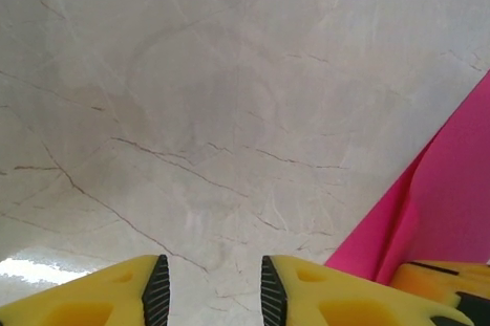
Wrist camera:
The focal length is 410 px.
The distance between the lens and the sheet at 480,182 is 202 millimetres.
The lateral correction needed for the sheet at 480,182 is to the right.
